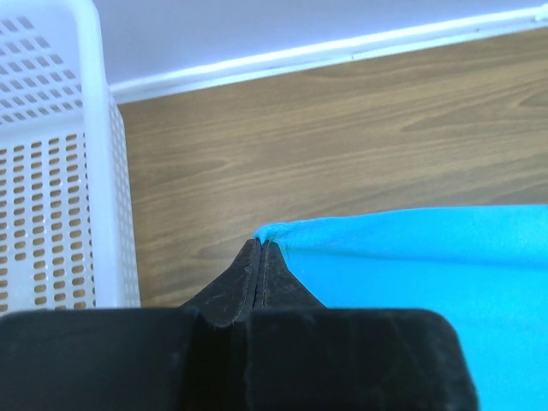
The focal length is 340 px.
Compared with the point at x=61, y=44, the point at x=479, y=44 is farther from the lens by 6 cm.
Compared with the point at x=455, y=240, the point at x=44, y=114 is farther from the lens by 5 cm.
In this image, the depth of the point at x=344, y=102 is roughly 28 cm.
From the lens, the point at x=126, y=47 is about 26 cm away.
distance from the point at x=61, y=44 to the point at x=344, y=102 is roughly 21 cm
